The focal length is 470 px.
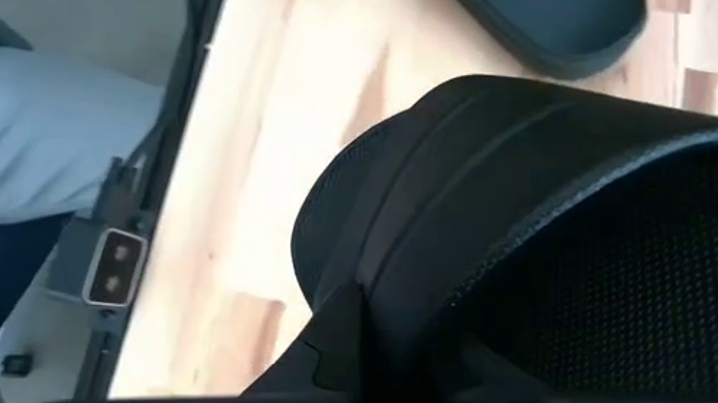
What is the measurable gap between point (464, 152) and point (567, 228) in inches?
2.23

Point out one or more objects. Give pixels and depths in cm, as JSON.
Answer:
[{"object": "strap", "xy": [481, 176], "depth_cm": 8.7}]

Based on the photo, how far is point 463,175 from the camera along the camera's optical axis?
0.299 ft

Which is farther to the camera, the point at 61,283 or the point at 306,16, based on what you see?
the point at 306,16

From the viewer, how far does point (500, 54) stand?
32.2 centimetres

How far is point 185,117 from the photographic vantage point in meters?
0.32

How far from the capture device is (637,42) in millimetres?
322

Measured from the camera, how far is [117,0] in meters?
1.18

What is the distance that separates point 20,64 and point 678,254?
729 millimetres

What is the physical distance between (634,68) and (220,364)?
0.33 metres

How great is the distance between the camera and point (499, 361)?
0.07 metres

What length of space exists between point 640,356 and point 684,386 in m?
0.01

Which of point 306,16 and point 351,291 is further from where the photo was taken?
point 306,16

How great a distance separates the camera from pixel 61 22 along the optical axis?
1.17 meters

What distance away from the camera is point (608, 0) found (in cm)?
29.8

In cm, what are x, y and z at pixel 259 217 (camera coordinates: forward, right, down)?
(29.9, -6.5, 1.0)

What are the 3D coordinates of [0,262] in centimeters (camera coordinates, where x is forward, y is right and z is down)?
(61.7, -50.3, 8.5)

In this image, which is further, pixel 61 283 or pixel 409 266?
pixel 61 283
